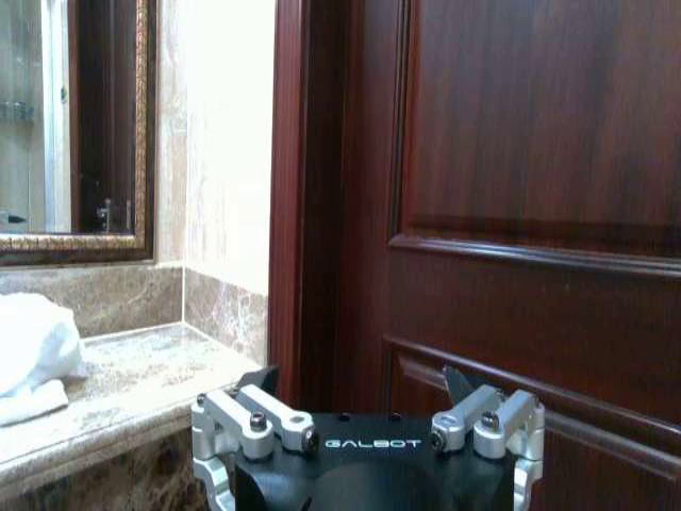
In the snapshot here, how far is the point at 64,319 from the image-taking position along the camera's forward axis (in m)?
0.533

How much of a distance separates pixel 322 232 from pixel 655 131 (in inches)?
18.85

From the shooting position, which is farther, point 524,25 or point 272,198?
point 272,198

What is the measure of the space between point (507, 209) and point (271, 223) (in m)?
0.396

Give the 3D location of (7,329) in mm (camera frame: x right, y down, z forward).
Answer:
(-490, 77, 500)

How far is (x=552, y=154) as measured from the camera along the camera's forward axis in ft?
1.479

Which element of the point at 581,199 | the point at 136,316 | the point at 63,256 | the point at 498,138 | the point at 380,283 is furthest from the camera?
the point at 136,316

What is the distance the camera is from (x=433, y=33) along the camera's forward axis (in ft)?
1.833

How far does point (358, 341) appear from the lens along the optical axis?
25.93 inches

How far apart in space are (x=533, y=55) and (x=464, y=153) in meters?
0.128

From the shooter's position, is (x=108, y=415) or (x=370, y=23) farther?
(x=370, y=23)

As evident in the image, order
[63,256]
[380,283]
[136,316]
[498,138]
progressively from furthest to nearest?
[136,316] > [63,256] > [380,283] > [498,138]

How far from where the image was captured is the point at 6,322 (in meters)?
0.507

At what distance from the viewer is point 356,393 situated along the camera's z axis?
661 millimetres

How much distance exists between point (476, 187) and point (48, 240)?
800 millimetres

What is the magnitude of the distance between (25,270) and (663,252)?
1.016m

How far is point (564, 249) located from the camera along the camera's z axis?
442mm

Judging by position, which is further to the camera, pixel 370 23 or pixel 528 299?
pixel 370 23

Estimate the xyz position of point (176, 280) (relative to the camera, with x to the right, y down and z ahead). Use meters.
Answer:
(-0.431, 0.040, 0.879)

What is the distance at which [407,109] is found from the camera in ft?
1.934

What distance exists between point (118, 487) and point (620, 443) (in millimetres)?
673

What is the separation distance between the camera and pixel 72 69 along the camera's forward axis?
4.798 ft

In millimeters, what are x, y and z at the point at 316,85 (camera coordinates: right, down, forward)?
(-50, -234, 619)
